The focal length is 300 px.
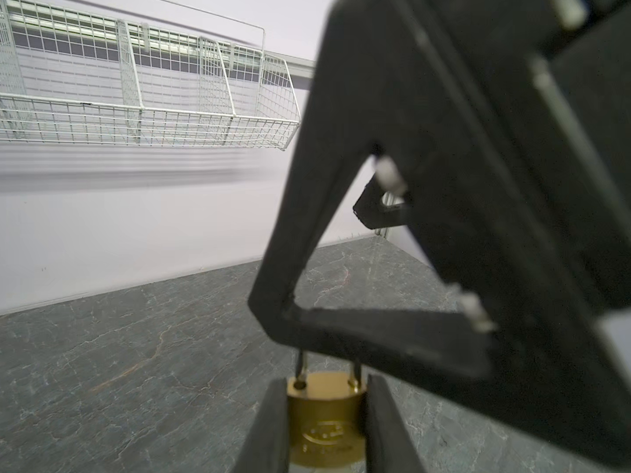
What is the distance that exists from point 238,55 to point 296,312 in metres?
0.532

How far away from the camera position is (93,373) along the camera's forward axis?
0.390m

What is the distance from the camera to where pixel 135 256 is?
22.08 inches

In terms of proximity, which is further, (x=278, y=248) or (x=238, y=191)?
(x=238, y=191)

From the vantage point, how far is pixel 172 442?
1.092ft

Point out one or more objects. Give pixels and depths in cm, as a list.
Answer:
- brass padlock [325, 425]: 7.4 cm

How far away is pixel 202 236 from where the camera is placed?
0.622 m

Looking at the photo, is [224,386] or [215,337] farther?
[215,337]

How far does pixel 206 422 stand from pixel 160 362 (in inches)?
4.51

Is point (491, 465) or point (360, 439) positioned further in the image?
point (491, 465)

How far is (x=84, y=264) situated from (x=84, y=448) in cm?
30.1

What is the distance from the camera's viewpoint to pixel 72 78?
0.410 meters

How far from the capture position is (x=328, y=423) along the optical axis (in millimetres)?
74

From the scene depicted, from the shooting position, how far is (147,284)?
55.5cm

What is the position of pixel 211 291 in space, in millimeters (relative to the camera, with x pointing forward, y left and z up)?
(563, 194, -95)

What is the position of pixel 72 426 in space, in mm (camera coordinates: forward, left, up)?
(335, 266, -194)

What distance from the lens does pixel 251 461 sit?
0.062 m

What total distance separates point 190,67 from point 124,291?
375mm
